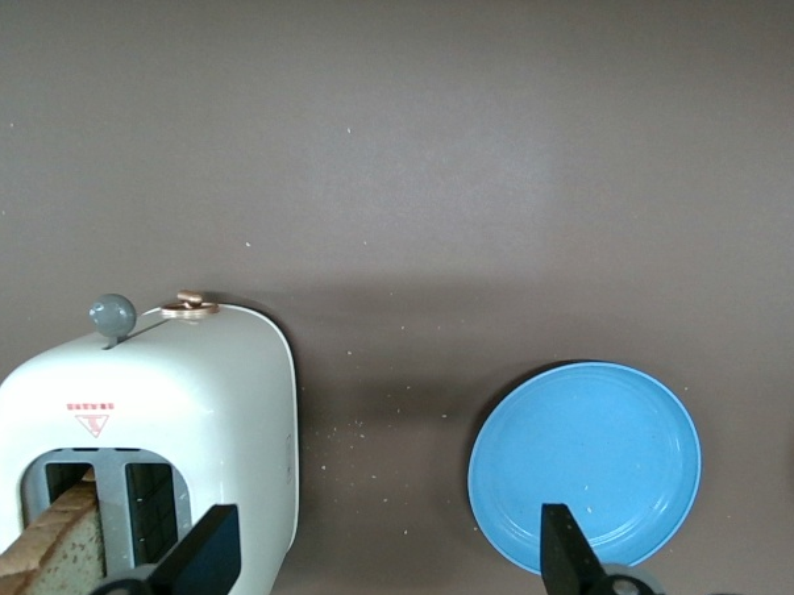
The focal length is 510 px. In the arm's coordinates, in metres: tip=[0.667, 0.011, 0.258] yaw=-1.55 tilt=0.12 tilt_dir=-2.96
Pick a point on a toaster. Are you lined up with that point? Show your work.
Toaster: pixel (91, 417)
Spot straight below the gripper: (405, 330)
Gap right in the picture ≈ -0.159 m
Gap up in the picture ≈ -0.004 m
Picture right, in the arm's axes = (cos(yaw), sin(yaw)) = (cos(-1.55), sin(-1.55)) = (0.021, -1.000)
Picture up, in the arm's axes = (-sin(yaw), cos(yaw)) = (1.000, 0.021)
Move = gap right × picture right + gap up × picture up = -0.159 × (0.021, -1.000) + (-0.004) × (1.000, 0.021) = (-0.007, 0.159) m
Goal = tip + move = (0.667, 0.011) + (-0.007, 0.159) = (0.660, 0.170) m
Length of the move = √((-0.007)² + 0.159²) = 0.159 m
Lined up (within 0.02 m)? 0.159 ≥ 0.02, so no
